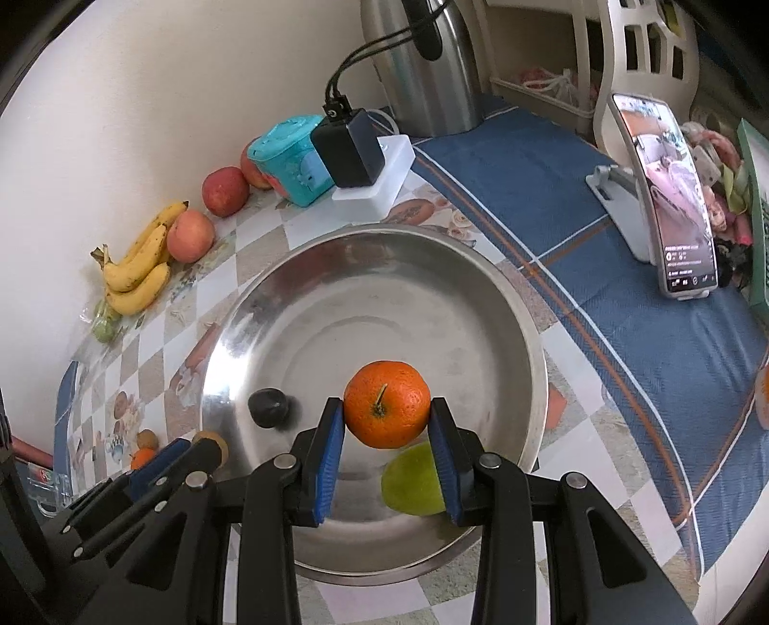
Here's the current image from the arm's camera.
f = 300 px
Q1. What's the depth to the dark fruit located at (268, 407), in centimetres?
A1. Somewhere near 18.5 centimetres.

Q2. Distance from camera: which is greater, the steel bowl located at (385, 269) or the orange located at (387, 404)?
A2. the steel bowl

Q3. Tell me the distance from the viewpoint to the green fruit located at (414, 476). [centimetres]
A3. About 12.7 centimetres from the camera.

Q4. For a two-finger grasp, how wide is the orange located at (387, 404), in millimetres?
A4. I'd put it at 34 millimetres.

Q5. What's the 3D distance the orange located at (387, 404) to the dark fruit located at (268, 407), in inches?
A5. Roughly 4.4 inches in a straight line.

